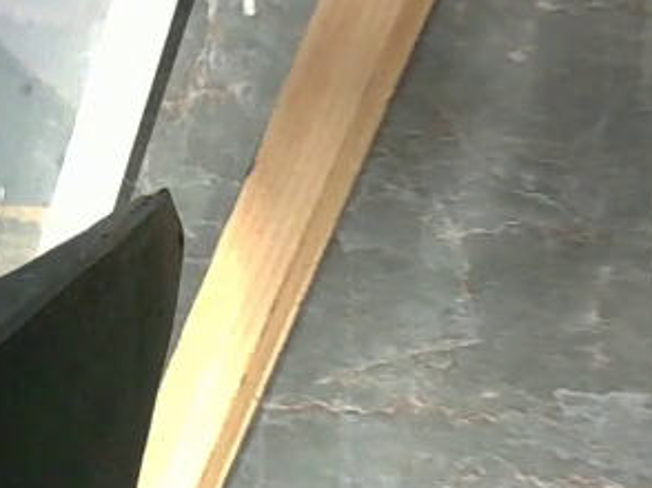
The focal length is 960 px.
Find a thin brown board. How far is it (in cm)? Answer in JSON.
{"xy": [194, 404], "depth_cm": 20.4}
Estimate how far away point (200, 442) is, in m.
0.206
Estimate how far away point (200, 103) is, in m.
0.194
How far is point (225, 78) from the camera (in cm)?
19.3
